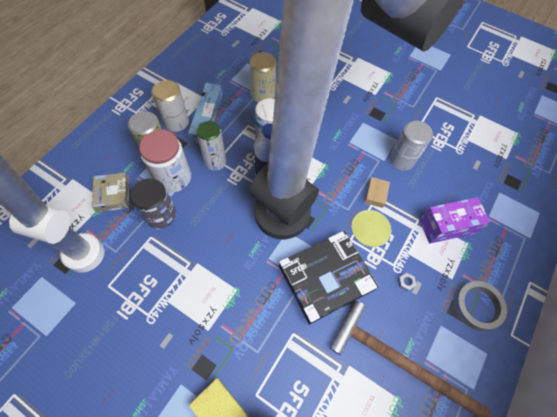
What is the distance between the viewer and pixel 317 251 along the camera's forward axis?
796mm

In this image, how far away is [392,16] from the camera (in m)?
0.504

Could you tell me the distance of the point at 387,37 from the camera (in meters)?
1.150

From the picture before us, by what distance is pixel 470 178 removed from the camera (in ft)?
3.076

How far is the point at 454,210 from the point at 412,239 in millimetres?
110

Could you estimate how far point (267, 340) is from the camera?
29.73 inches

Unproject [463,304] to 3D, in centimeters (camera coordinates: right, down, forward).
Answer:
(38.5, 20.0, 77.5)

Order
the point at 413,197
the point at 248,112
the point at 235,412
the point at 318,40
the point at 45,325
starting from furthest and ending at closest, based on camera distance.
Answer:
the point at 248,112 > the point at 413,197 > the point at 45,325 > the point at 235,412 > the point at 318,40

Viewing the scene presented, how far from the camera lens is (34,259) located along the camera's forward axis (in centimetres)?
81.2

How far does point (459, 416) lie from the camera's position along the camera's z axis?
0.707 meters

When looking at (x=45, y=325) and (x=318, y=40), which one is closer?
(x=318, y=40)

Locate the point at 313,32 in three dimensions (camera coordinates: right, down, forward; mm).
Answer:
(39, -193, 408)

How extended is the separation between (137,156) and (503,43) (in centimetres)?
114.1

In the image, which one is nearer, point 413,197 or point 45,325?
point 45,325

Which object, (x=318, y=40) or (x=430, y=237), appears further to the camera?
(x=430, y=237)

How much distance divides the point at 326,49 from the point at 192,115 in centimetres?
63.7

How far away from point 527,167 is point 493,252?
0.906 ft

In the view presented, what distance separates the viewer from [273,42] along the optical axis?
3.693 feet

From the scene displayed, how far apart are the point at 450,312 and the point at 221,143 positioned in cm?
61.9

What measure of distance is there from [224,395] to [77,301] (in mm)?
366

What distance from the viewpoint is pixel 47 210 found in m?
0.634

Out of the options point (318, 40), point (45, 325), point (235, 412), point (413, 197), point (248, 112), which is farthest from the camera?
point (248, 112)

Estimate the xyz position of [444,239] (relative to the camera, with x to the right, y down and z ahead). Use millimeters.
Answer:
(378, 70, 848)
